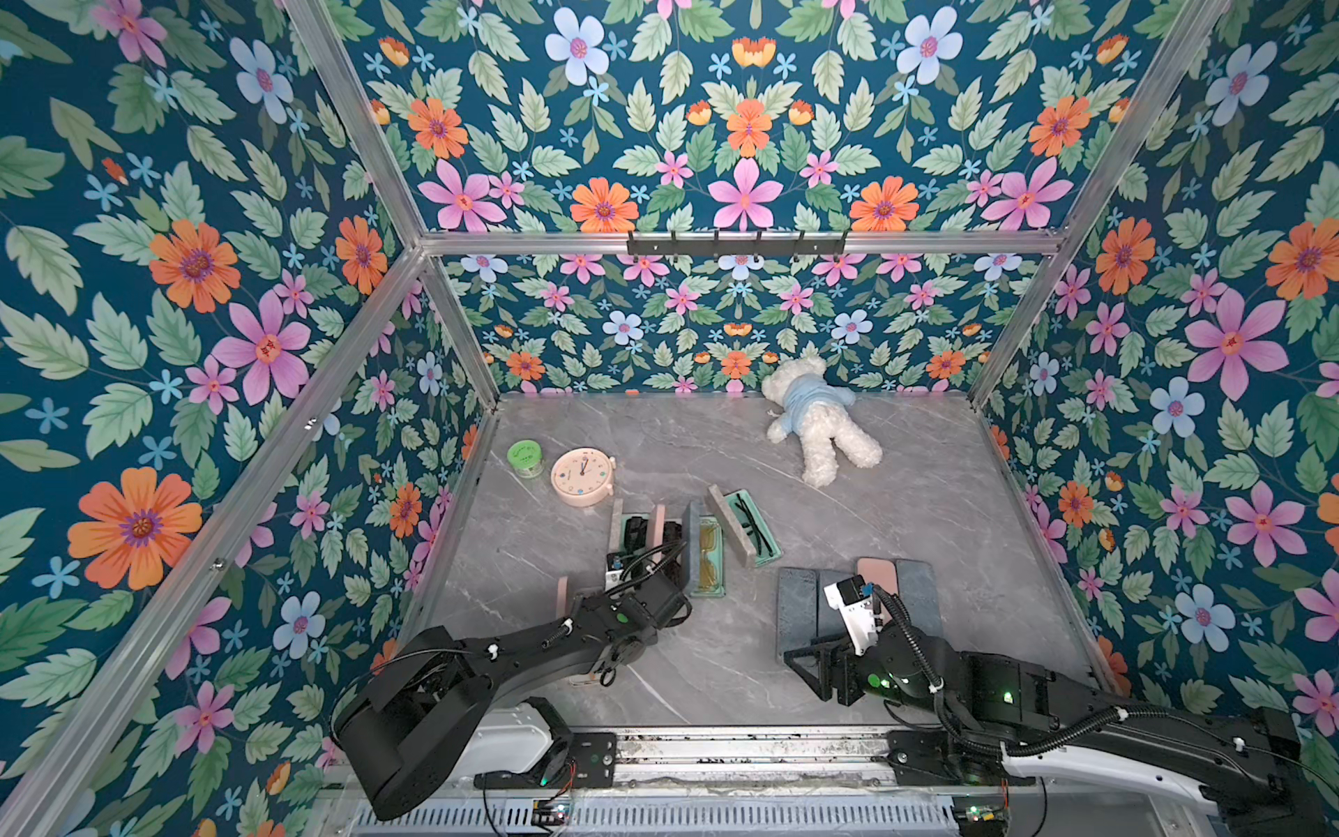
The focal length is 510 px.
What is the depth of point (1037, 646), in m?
0.86
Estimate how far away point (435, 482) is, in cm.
105.3
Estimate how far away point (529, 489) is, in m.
1.06
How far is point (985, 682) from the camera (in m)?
0.56
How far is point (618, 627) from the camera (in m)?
0.63
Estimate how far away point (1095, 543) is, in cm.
91.6
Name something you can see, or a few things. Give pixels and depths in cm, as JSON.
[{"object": "white teddy bear blue shirt", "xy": [808, 403], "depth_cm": 108.4}, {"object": "green lidded round container", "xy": [525, 457], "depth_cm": 105.1}, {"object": "aluminium base rail", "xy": [647, 762], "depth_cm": 76.0}, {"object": "cream round alarm clock", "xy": [581, 476], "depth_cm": 104.7}]
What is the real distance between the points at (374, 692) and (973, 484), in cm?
105.5
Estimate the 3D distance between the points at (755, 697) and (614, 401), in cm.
72.0
